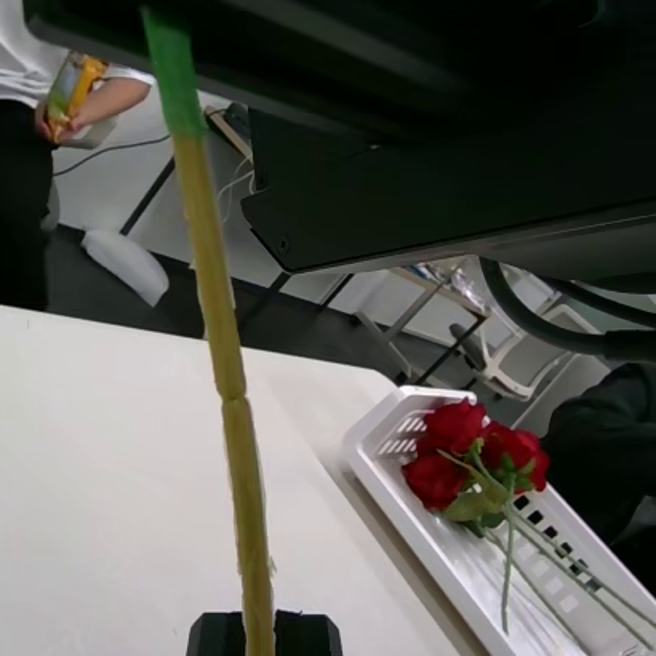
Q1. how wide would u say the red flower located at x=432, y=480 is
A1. 6.5 cm

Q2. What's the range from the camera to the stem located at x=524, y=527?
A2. 82.6 cm

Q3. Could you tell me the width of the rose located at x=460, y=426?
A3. 6.8 cm

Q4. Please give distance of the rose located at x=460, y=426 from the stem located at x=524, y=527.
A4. 19.3 cm

